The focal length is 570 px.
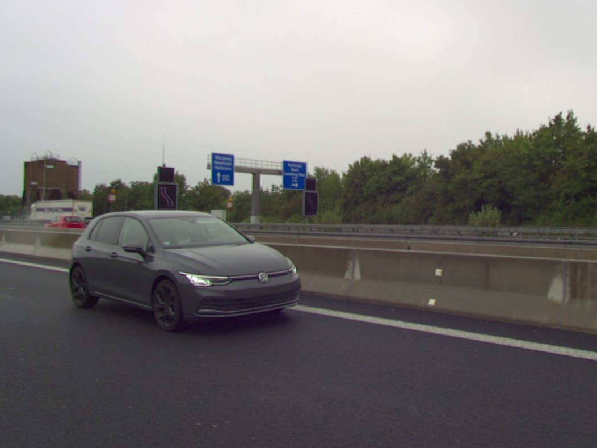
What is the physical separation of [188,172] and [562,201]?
3416cm

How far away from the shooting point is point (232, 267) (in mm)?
8145

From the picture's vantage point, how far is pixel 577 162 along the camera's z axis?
50.6 metres

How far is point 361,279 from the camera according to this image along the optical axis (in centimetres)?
900

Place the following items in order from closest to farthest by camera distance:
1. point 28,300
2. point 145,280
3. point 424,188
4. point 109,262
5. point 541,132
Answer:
1. point 145,280
2. point 109,262
3. point 28,300
4. point 541,132
5. point 424,188

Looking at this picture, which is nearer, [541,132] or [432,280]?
[432,280]

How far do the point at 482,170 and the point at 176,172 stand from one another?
3146 centimetres

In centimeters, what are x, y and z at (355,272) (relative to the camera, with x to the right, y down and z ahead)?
(93, 75, 905)

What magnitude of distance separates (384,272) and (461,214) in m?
57.9

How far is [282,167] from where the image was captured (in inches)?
2768

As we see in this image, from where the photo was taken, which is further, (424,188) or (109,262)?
(424,188)

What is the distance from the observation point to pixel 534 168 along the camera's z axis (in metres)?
58.4

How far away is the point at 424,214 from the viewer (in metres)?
70.3

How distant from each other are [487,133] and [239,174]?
2995 cm

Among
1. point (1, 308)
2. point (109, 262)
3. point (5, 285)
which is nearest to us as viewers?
point (109, 262)

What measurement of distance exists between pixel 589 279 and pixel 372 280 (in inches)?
132

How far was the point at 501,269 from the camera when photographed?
7157 mm

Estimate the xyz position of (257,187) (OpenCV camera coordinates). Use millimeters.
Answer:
(-4712, -4354, 68754)

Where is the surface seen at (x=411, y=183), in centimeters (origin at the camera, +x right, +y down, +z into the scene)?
(1592, -550, 7772)

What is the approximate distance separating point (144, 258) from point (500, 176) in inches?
2133

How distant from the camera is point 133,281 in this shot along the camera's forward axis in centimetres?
766

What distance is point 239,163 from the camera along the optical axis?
67.9 metres

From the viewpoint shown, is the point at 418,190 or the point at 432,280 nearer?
the point at 432,280
